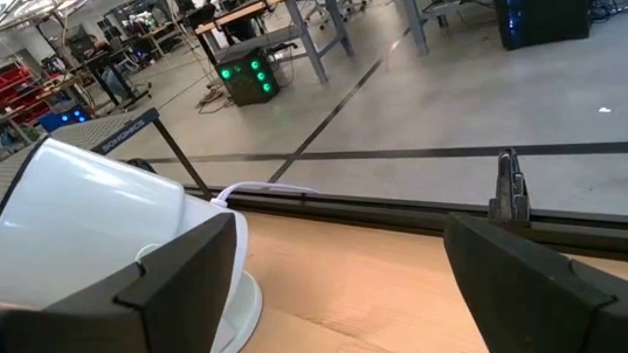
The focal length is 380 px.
Input: how far away is pixel (461, 55) from the camera in this shot
A) 1.32 m
B) 2.60 m
C) 1.85 m
D) 0.94 m
Output: B
Input: i need the depth for pixel (435, 69)
A) 1.48 m
B) 2.58 m
C) 4.52 m
Output: B
Input: Say which is more distant from the camera: pixel (446, 62) or pixel (509, 143).
A) pixel (509, 143)
B) pixel (446, 62)
Output: B
Input: Pixel (314, 174) closer than pixel (152, 351)?
A) No
B) Yes
Output: A
